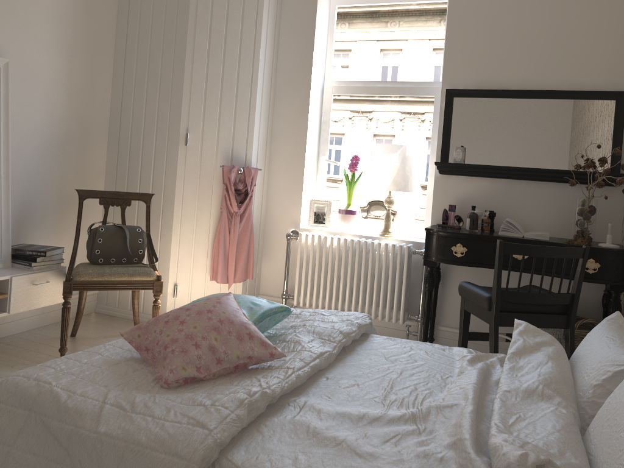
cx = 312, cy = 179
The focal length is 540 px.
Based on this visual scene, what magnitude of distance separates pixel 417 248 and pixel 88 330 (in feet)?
7.22

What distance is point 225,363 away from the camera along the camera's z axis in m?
1.50

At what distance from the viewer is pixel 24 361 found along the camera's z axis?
2820 mm

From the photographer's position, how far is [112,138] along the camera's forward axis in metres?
3.82

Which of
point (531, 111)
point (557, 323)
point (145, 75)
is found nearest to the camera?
point (557, 323)

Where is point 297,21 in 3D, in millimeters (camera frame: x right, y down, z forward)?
(-112, -1188, 4022)

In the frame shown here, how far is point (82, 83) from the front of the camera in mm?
3582

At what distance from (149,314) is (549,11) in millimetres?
3281

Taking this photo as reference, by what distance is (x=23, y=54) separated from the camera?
3152 mm

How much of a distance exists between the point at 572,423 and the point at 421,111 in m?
2.88

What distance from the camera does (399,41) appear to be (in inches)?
158

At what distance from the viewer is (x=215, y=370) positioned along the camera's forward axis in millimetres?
1469

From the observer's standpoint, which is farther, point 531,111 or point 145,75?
point 145,75

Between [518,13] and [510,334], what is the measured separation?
2.00m

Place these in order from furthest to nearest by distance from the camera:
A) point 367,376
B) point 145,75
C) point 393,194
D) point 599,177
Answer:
point 393,194 > point 145,75 > point 599,177 > point 367,376

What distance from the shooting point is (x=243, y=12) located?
3.76 metres

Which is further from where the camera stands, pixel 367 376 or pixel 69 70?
pixel 69 70

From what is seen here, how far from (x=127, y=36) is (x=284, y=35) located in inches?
44.3

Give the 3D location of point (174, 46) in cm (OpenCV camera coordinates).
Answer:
(-93, -90, 365)

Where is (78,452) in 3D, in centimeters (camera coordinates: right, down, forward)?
(-51, 59, 117)

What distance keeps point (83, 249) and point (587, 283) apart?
10.8 feet

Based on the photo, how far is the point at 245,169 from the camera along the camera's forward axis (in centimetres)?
376

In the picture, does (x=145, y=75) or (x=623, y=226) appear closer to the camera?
(x=623, y=226)
